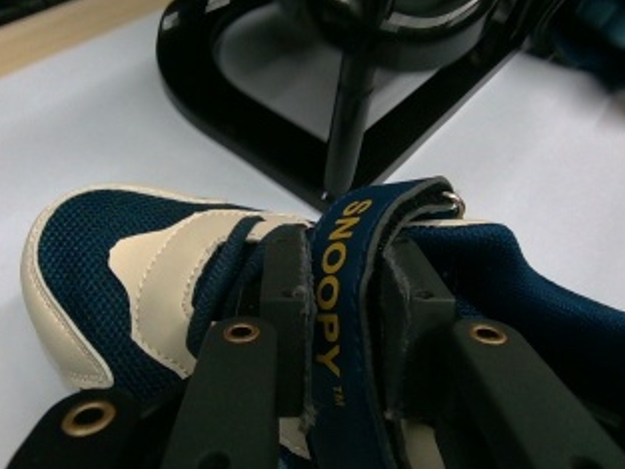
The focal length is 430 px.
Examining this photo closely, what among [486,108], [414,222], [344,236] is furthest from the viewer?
[486,108]

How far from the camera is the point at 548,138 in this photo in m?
0.304

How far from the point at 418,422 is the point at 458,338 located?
21mm

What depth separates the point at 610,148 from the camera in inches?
11.93

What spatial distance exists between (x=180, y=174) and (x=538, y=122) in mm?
250

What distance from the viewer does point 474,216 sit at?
0.255 meters

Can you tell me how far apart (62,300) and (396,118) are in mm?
225

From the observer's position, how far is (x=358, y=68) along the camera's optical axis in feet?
0.572

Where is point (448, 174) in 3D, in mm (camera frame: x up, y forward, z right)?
(37, 273, 85)

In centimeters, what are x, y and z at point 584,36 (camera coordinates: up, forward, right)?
(15.8, 35.0, 21.6)

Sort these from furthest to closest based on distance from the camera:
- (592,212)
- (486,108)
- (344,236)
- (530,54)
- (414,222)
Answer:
(530,54)
(486,108)
(592,212)
(414,222)
(344,236)

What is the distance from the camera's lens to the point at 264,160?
25.0 cm

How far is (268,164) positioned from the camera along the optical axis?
0.818 ft

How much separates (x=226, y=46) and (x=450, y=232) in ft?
0.883

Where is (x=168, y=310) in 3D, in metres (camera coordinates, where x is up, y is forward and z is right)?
(-0.022, 0.127, -0.043)

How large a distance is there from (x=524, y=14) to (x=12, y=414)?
0.424 metres

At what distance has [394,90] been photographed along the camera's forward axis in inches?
12.43

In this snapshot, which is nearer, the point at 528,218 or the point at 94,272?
the point at 94,272

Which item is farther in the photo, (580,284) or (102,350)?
(580,284)

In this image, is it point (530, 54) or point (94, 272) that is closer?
point (94, 272)

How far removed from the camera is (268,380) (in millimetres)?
61

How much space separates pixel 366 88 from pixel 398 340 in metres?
0.132

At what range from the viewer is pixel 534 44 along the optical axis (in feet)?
1.188
